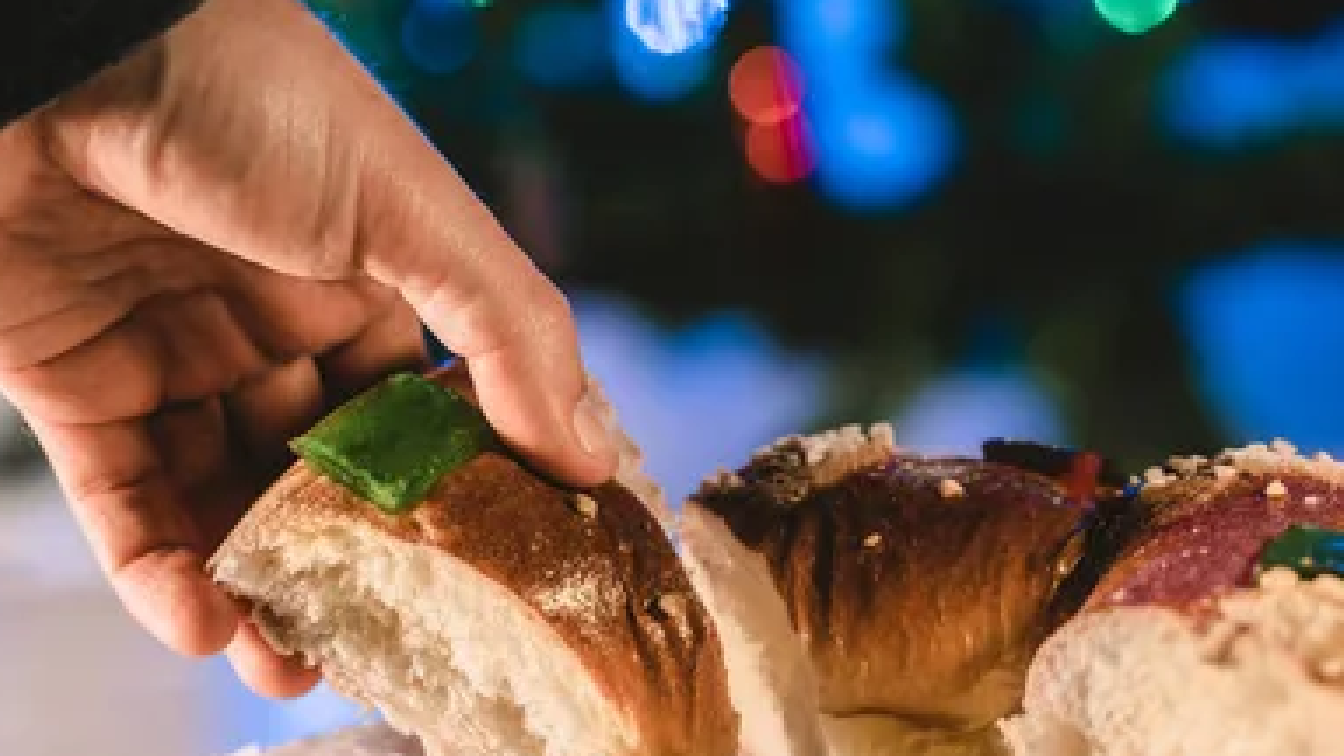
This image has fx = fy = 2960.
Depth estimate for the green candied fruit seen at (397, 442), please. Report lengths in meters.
0.616 meters

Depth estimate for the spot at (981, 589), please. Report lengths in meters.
0.620 meters

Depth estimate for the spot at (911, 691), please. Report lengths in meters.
0.619 meters

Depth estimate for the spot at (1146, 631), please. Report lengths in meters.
0.547 meters

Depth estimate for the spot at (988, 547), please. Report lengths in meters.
0.623 meters

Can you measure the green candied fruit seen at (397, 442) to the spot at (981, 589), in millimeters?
126 millimeters

